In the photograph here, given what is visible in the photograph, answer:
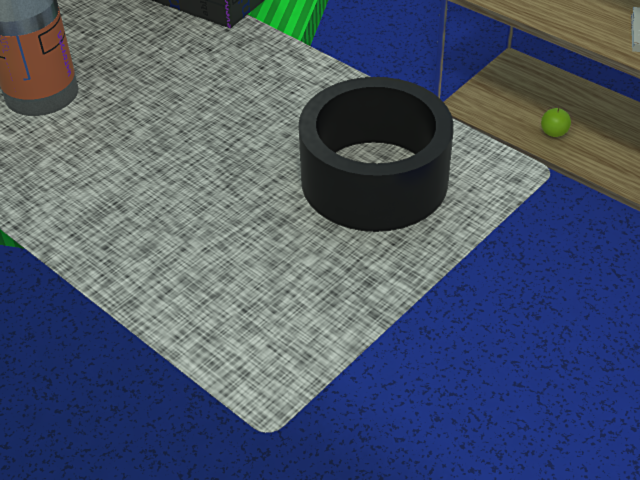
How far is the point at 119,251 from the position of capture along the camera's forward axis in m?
0.612

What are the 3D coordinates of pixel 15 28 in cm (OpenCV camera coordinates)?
(-20.4, -14.2, 65.6)

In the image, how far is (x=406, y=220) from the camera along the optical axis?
0.617m

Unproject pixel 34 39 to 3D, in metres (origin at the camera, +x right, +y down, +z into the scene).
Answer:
(-0.194, -0.136, 0.666)

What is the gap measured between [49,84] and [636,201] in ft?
4.953

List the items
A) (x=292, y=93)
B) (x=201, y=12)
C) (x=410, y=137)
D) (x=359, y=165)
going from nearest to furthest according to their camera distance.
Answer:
1. (x=359, y=165)
2. (x=410, y=137)
3. (x=292, y=93)
4. (x=201, y=12)

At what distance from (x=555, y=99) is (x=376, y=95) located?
163.2cm

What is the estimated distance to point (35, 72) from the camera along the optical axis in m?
0.683

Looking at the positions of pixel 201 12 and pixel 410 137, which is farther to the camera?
pixel 201 12

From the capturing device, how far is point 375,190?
59.3 cm

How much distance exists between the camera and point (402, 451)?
1.589 metres

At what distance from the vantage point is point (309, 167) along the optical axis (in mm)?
612

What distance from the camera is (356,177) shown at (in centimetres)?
58.8

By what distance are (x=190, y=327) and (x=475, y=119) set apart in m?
1.665

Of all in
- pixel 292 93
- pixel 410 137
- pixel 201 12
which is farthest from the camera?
pixel 201 12

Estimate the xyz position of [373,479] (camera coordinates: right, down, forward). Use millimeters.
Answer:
(85, 380, 1555)

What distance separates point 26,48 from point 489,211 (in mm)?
331

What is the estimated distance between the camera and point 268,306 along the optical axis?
0.578 meters

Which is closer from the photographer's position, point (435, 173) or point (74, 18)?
point (435, 173)

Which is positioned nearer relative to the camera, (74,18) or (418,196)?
(418,196)

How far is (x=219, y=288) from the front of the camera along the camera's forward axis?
23.18 inches

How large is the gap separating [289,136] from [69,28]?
22.8cm

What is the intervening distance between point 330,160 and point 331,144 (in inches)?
2.80
